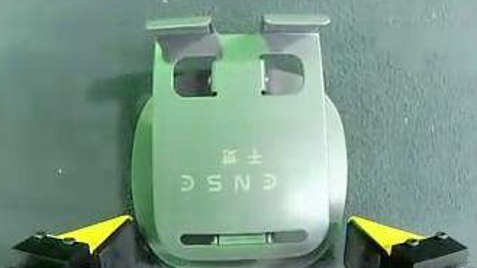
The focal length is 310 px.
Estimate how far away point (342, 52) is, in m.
0.123
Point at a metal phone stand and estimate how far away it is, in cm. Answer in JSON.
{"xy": [237, 161], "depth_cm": 9.7}
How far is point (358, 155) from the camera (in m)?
0.117
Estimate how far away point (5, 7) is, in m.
0.126
